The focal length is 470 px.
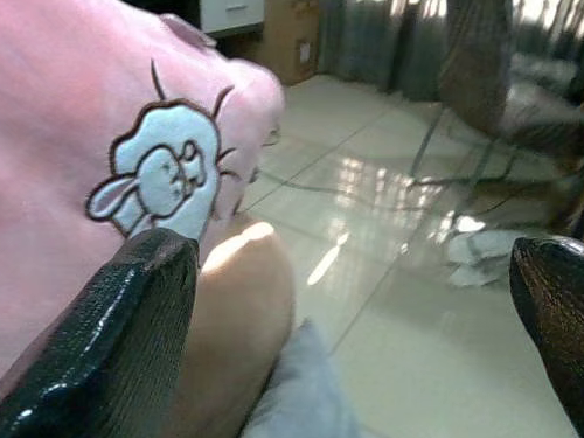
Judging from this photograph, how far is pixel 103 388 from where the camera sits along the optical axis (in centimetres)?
6.1

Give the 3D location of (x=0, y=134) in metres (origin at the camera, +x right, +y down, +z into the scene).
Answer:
(-0.116, -0.034, 0.196)

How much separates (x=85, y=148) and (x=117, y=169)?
0.057 feet

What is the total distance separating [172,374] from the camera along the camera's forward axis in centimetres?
9.2

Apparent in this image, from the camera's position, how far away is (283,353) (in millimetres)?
712

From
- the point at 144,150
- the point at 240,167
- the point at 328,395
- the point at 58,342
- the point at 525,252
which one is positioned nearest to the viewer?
the point at 58,342

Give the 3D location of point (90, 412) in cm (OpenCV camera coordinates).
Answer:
(-2.5, 2.4, 6.0)

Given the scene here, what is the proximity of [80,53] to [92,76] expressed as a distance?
0.01 meters

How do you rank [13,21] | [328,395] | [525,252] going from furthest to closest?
[328,395] > [13,21] > [525,252]

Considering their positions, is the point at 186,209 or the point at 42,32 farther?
the point at 186,209

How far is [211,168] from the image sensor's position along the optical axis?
0.889ft

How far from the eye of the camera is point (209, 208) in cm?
27.1

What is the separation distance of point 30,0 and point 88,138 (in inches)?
2.33

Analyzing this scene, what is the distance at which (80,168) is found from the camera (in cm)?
21.9

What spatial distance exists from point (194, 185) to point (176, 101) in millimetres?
45

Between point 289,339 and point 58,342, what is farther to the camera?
point 289,339

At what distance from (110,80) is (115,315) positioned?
18.5cm

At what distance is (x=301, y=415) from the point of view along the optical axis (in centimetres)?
62.2

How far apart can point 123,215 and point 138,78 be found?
0.221ft

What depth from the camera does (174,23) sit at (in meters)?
0.28

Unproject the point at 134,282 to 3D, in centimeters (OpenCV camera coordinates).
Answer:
(-2.3, 0.9, 7.3)

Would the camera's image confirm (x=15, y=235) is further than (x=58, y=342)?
Yes

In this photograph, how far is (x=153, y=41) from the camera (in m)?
0.25
